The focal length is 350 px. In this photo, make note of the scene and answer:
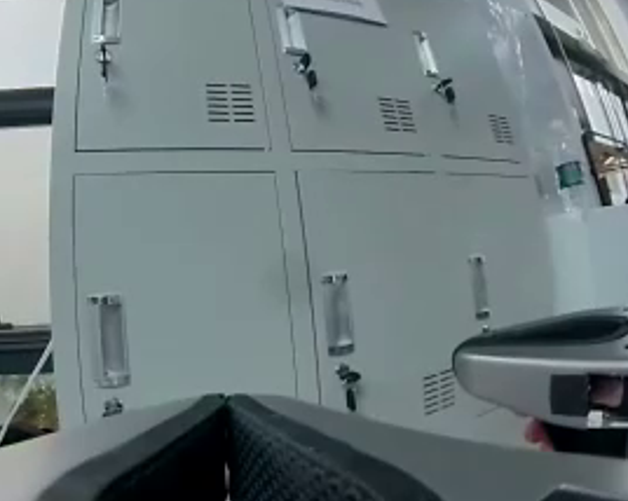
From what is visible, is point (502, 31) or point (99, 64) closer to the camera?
point (99, 64)

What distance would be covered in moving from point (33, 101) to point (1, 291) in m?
0.668

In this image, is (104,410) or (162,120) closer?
(104,410)

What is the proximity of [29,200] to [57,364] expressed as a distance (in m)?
0.959

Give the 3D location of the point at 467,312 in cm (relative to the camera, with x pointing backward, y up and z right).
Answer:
(-58.5, -10.1, 25.2)

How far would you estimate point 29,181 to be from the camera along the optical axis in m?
0.924

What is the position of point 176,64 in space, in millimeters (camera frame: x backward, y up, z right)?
(-415, 255, -176)

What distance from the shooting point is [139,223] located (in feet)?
1.216

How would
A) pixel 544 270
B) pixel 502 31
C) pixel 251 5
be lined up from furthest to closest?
pixel 502 31 > pixel 544 270 > pixel 251 5

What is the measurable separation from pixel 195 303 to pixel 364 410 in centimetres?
27.1

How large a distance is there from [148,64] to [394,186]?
39.9 centimetres

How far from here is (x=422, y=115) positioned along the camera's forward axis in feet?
1.982

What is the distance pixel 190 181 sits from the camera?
405mm

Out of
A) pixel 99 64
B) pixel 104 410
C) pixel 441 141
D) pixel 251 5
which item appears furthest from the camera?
pixel 441 141

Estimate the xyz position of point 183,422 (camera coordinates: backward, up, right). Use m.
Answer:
(-0.086, -0.047, -0.033)

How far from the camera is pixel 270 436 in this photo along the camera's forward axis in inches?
3.27

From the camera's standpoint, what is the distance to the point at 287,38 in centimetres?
50.1

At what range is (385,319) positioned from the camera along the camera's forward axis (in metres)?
0.507

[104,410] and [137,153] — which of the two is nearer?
[104,410]

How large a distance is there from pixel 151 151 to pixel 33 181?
923 mm

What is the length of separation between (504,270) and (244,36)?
1.953ft

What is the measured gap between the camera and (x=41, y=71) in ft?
3.072

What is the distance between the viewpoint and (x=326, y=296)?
1.541ft
